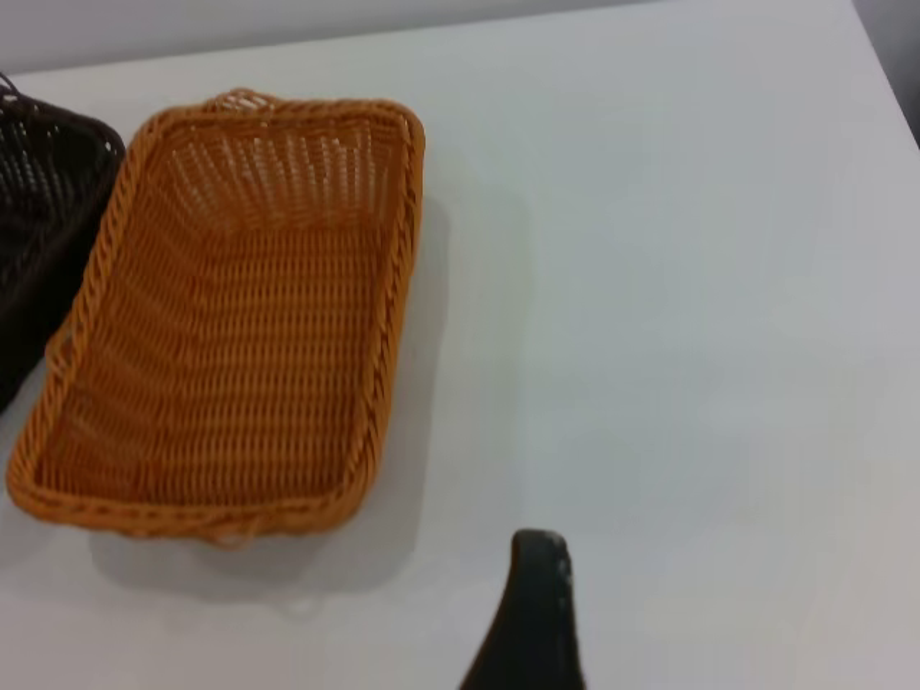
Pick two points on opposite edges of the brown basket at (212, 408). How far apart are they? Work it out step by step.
Physical size ≈ 20.0 cm
Opposite edges: (81, 289), (398, 341)
Size in pixels = √((398 - 81)² + (341 - 289)²) = 321 px
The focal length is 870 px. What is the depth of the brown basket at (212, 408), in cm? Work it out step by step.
Distance = focal length × physical size / size in pixels = 870 × 20.0 / 321 = 54.2 cm
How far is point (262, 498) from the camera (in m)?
0.52
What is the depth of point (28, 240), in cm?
67.7
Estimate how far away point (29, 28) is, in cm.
79.7
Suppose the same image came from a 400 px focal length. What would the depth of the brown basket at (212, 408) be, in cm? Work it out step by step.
Distance = focal length × physical size / size in pixels = 400 × 20.0 / 321 = 24.9 cm
